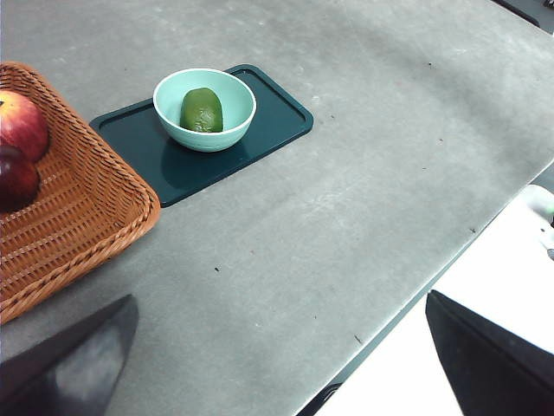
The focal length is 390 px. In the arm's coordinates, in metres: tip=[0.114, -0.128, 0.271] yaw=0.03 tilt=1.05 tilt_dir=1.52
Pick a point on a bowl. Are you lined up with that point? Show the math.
Bowl: pixel (206, 142)
Going straight down, the gripper lands: below the picture
Offset right in the picture ≈ -0.066 m
Offset up in the picture ≈ 0.303 m
Picture right, in the arm's axes = (cos(yaw), sin(yaw)) = (cos(0.03), sin(0.03)) = (1.000, 0.030)
Picture up, in the arm's axes = (-sin(yaw), cos(yaw)) = (-0.030, 1.000)
Move = offset right × picture right + offset up × picture up = -0.066 × (1.000, 0.030) + 0.303 × (-0.030, 1.000) = (-0.075, 0.301) m
Target = tip + move = (0.114, -0.128) + (-0.075, 0.301) = (0.039, 0.173) m
Distance to move = √((-0.075)² + 0.301²) = 0.310 m
Lined up (within 0.02 m)? 0.310 ≥ 0.02, so no
